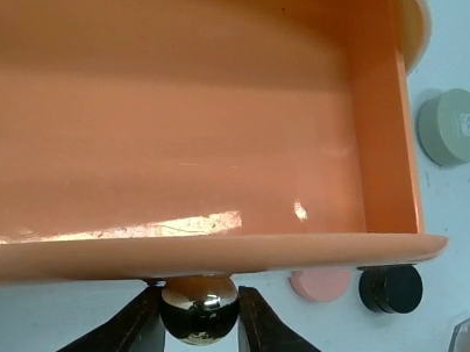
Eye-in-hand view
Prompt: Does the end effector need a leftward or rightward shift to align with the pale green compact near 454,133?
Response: Easy: right.

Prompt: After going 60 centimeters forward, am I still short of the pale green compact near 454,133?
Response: No.

